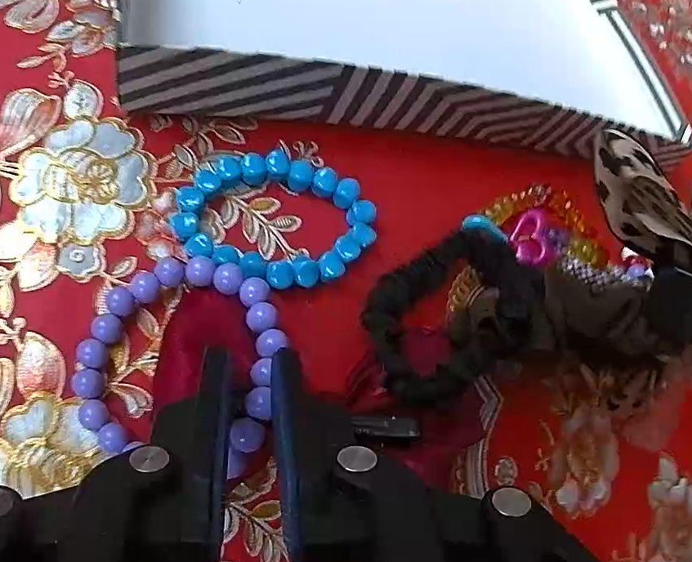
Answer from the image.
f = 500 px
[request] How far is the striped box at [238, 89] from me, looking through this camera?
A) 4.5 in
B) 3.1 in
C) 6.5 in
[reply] C) 6.5 in
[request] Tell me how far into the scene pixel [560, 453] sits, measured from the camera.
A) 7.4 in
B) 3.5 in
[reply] A) 7.4 in
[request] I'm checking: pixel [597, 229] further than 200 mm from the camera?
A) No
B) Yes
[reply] B) Yes
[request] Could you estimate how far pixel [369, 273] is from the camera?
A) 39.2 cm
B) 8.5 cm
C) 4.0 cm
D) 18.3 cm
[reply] D) 18.3 cm
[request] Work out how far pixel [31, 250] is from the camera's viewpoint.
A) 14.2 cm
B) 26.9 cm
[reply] A) 14.2 cm
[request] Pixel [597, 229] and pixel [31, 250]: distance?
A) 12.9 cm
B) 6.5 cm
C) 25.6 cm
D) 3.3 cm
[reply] C) 25.6 cm
